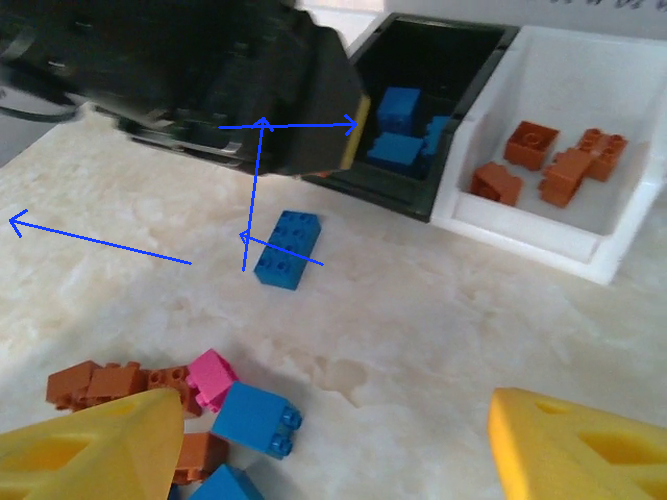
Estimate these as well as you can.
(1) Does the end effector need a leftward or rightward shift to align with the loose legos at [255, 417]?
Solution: Measured against the claw, the loose legos at [255, 417] lies left.
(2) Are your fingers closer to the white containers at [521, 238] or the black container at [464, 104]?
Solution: Of the white containers at [521, 238] and the black container at [464, 104], the manipulator's fingertips sit nearer to the white containers.
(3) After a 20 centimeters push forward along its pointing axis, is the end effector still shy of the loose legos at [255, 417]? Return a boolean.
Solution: false
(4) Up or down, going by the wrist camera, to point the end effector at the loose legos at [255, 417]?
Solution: Seen from the hand camera, aiming at the loose legos at [255, 417] calls for a shift down.
